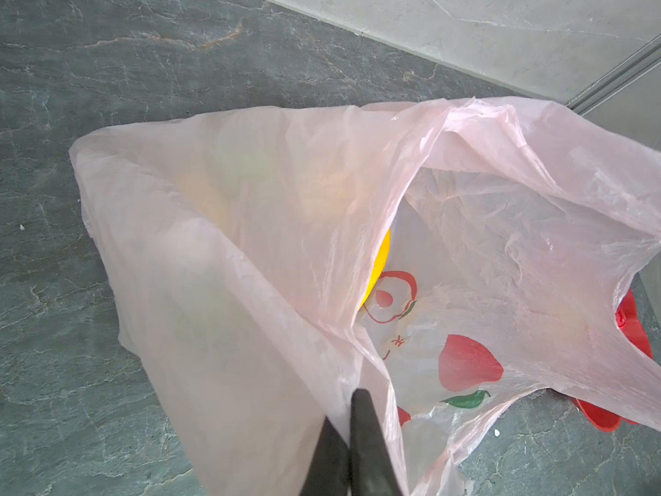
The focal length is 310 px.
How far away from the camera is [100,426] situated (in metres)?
0.244

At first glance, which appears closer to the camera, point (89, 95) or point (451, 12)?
point (89, 95)

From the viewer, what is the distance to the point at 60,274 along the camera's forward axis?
0.863 feet

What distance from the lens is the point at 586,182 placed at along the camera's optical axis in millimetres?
154

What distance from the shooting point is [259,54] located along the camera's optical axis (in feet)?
1.312

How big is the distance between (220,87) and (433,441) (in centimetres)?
40.3

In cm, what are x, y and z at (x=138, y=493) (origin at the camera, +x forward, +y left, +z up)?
(24.0, 13.9, -16.7)

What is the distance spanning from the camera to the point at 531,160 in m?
0.157

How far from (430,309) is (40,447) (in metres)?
0.322

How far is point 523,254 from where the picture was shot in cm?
23.5

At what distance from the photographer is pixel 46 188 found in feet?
0.911

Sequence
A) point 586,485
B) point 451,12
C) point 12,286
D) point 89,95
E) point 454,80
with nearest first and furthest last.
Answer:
point 12,286 < point 89,95 < point 586,485 < point 451,12 < point 454,80

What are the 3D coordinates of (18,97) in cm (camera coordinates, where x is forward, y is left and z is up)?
(29.2, 28.0, 12.7)

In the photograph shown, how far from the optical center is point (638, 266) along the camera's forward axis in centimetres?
18.2

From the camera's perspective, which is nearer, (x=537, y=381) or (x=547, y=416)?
(x=537, y=381)

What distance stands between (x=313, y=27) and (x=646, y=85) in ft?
2.364

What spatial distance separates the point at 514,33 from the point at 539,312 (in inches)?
21.43

